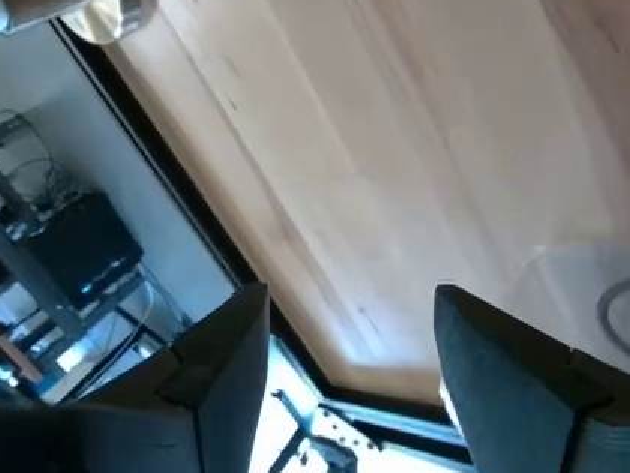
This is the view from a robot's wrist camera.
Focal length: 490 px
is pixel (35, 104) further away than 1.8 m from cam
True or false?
True
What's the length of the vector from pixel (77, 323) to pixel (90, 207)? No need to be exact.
Pixel (77, 323) and pixel (90, 207) are 0.7 m apart.
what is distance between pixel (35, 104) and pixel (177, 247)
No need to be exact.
Going straight from pixel (35, 104) to pixel (177, 247) covers 1.0 m.
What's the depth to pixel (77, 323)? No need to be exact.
From the lens, pixel (77, 323) is about 2.7 m away.
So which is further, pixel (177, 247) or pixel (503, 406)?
Between pixel (177, 247) and pixel (503, 406), the object deeper in the scene is pixel (177, 247).
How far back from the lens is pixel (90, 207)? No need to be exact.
From the lens, pixel (90, 207) is about 2.6 m away.
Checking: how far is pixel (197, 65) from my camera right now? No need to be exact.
The range from the camera to pixel (197, 65) is 0.3 m.
